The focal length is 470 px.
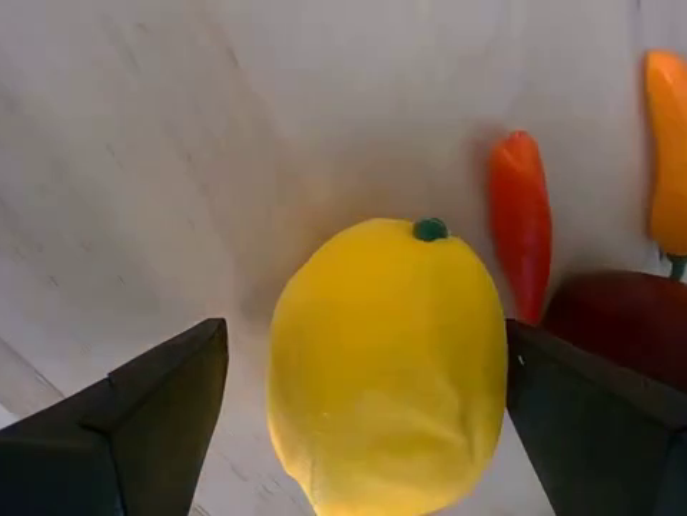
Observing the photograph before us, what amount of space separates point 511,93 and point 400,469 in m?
0.091

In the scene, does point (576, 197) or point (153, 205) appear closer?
point (153, 205)

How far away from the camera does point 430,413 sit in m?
0.088

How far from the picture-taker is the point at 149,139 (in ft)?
0.312

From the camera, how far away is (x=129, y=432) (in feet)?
0.201

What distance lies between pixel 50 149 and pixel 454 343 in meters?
0.088

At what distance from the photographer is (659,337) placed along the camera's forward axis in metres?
0.110

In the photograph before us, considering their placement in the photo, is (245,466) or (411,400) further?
(245,466)

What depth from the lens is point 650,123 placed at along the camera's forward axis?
0.133m

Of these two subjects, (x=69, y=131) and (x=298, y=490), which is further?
(x=298, y=490)

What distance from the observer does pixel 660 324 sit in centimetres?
11.2

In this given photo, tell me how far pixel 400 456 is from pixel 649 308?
0.245 ft

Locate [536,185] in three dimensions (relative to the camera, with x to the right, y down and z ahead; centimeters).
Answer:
(4.9, -1.8, 12.1)

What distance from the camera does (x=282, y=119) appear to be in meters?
0.102

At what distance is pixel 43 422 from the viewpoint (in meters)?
0.059

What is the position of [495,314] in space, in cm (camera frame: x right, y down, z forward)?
(3.1, 1.2, 9.6)

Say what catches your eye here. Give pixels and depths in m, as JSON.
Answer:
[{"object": "lemon", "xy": [385, 364], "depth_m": 0.087}, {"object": "orange pepper", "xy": [680, 151], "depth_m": 0.129}, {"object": "red pepper", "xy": [520, 222], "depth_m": 0.124}, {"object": "dark red fruit", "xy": [671, 337], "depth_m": 0.108}]

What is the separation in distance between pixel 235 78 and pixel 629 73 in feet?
0.335
